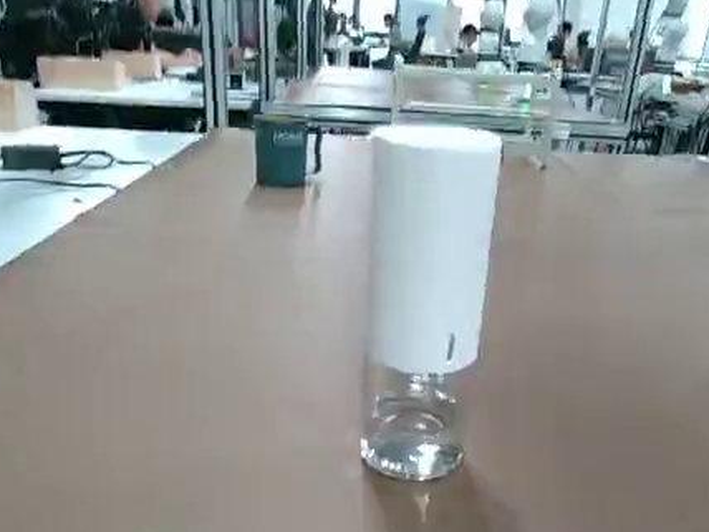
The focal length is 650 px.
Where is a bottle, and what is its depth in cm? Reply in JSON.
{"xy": [433, 173], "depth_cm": 27.8}
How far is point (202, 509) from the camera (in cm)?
32.4
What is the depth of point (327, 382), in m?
0.449
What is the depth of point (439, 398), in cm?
33.5
